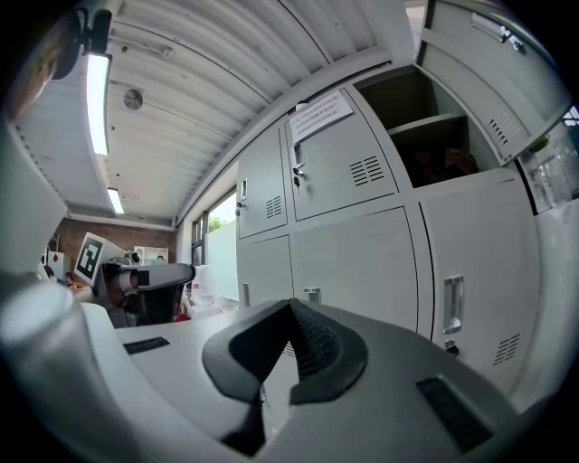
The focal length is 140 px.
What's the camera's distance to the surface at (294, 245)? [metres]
0.372

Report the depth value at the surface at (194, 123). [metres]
1.172

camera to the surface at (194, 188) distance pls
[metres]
2.417

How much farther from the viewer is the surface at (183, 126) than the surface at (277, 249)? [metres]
0.741

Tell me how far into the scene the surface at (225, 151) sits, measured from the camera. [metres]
1.624

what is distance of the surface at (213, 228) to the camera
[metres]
2.679

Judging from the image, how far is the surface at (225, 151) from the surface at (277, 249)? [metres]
1.878

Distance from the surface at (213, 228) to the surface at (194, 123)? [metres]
1.995

